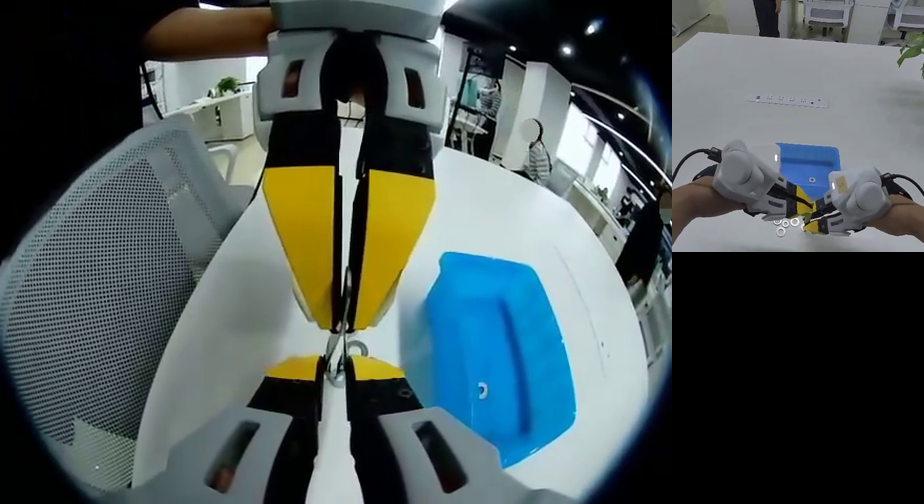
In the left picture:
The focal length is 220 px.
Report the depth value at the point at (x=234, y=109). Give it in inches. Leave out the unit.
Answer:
97.0
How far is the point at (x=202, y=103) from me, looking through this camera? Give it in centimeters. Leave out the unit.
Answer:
204.3
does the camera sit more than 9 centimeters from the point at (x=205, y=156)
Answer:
Yep.
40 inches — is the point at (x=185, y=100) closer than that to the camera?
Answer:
Nope.
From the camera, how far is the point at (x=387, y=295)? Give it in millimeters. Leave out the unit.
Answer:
61
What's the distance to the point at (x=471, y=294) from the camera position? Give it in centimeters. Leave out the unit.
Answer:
19.0
